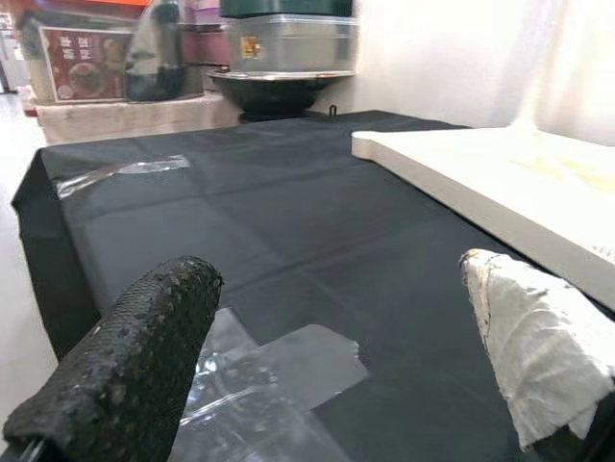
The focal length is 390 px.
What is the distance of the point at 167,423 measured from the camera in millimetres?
72

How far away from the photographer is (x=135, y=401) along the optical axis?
0.062 metres

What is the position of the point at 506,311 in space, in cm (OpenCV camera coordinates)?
(4.0, 1.7, 8.1)

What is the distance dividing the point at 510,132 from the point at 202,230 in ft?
2.110

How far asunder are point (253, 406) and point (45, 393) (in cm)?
17.0

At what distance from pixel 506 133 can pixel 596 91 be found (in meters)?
0.155

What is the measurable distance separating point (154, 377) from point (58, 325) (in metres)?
0.891

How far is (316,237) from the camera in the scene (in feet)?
1.275

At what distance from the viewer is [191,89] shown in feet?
4.175

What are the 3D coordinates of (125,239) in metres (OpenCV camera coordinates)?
(-0.184, 0.008, 0.377)

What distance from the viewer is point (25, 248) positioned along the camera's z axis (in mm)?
725

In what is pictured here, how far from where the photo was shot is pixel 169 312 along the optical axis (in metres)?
0.075

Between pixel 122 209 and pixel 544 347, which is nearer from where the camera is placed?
pixel 544 347

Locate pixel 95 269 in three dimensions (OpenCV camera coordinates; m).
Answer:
(-0.190, 0.033, 0.335)

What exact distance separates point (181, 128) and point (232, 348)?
3.643 ft

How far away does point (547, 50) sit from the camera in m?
0.735

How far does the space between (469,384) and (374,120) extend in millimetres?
784

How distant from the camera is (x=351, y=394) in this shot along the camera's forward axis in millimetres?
219

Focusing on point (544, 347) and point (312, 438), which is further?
point (312, 438)

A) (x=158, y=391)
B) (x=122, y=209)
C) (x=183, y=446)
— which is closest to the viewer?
(x=158, y=391)

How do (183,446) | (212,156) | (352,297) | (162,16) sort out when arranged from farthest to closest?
(162,16)
(212,156)
(352,297)
(183,446)

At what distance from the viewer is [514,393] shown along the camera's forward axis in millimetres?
76

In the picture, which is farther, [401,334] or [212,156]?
[212,156]
